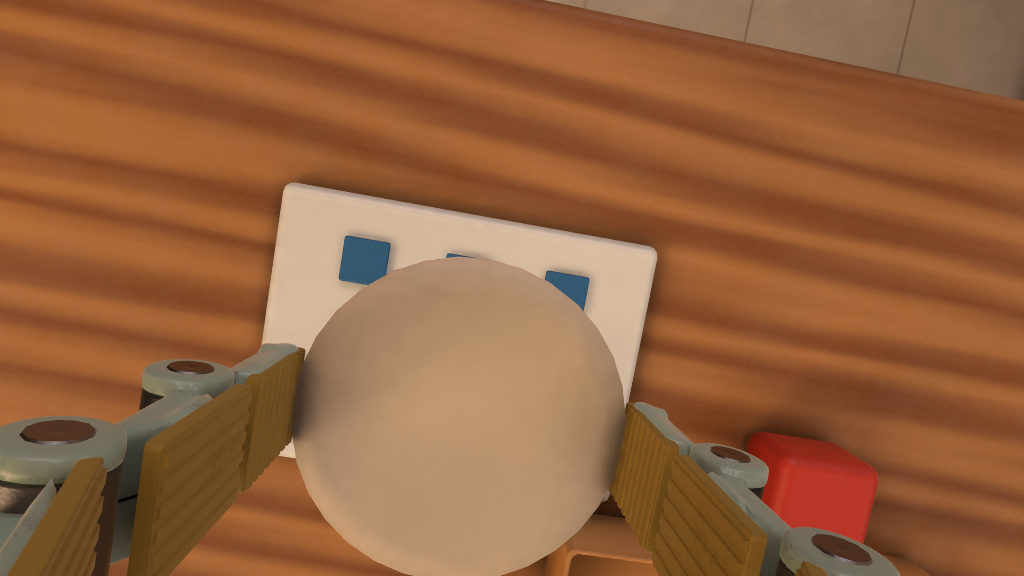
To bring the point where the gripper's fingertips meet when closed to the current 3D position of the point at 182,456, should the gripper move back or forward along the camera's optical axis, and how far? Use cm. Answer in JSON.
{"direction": "back", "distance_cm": 6.9}

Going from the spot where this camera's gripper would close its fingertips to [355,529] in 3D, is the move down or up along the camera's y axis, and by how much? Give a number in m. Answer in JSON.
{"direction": "down", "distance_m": 0.032}

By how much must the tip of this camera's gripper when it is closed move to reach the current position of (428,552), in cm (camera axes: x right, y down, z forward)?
(-1.2, 4.1, 1.4)

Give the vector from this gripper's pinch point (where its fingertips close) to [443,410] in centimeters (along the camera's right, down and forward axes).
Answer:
(-0.6, -0.7, 1.0)

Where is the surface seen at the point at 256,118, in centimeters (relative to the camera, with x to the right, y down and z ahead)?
(-14.5, -9.6, 35.7)

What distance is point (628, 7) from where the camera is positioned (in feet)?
3.934

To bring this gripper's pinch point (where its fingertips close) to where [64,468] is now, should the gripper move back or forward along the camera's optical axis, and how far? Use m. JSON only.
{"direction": "back", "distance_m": 0.091}

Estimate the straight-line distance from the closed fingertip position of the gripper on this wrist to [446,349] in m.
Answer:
0.029

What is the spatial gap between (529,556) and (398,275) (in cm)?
10.4

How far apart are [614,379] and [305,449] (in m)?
0.103

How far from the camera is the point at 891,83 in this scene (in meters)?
0.378

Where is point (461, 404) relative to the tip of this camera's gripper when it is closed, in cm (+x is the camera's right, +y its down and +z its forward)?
(-0.1, -0.9, 1.1)

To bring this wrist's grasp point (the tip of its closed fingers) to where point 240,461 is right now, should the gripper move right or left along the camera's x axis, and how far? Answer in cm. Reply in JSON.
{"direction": "left", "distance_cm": 5.3}

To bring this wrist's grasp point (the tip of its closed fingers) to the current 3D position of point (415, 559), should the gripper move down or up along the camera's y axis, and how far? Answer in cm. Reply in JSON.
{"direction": "down", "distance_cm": 4.3}

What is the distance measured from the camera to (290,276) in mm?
356

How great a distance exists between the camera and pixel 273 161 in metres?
0.360

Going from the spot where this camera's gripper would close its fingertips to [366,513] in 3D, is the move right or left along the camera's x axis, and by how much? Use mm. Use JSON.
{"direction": "left", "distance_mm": 32}

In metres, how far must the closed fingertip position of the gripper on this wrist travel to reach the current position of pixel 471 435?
0.012

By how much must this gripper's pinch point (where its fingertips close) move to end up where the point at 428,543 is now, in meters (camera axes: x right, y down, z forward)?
(-0.012, 0.037, 0.014)

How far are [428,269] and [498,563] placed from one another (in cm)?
10.1
